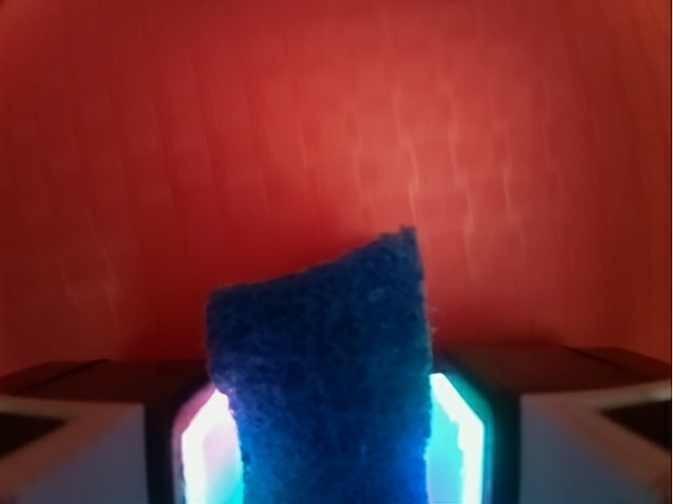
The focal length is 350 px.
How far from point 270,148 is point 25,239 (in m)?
0.06

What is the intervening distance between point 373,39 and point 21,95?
0.250ft

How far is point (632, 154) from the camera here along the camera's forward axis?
6.8cm

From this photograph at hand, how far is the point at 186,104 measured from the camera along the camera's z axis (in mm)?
68

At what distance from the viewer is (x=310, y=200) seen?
0.07 m

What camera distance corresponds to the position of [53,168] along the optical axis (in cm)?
7.0

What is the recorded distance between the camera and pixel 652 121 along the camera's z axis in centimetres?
6.7

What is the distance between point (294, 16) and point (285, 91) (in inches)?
0.59

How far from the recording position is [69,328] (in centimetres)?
7.5

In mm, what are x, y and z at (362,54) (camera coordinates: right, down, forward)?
(8, -40, 67)

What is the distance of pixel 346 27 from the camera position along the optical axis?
2.62 inches

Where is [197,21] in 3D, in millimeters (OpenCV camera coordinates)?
(-25, -47, 66)

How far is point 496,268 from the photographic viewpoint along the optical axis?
7.2 cm
